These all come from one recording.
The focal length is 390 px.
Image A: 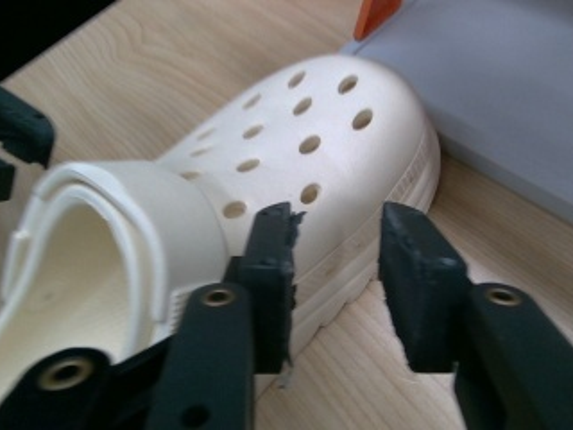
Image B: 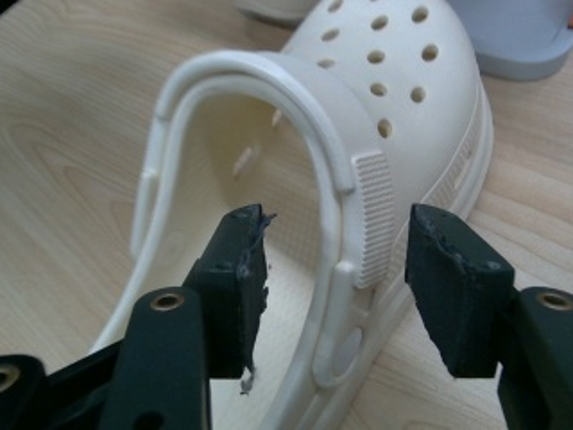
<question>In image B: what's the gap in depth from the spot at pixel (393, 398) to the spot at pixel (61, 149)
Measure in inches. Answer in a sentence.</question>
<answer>Relative to the spot at pixel (393, 398), the spot at pixel (61, 149) is further back by 5.3 inches.</answer>
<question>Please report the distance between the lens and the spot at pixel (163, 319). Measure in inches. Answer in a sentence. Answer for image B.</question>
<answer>The spot at pixel (163, 319) is at a depth of 2.6 inches.</answer>
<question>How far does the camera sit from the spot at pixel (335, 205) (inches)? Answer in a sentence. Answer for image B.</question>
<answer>The camera sees the spot at pixel (335, 205) at a depth of 4.1 inches.</answer>
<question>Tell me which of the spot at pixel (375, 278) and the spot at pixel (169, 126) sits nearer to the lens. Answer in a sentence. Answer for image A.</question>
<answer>Between the spot at pixel (375, 278) and the spot at pixel (169, 126), the one closer to the camera is the spot at pixel (375, 278).</answer>
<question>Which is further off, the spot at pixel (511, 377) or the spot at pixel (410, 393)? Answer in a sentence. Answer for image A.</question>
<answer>Of the spot at pixel (511, 377) and the spot at pixel (410, 393), the camera is farther from the spot at pixel (410, 393).</answer>
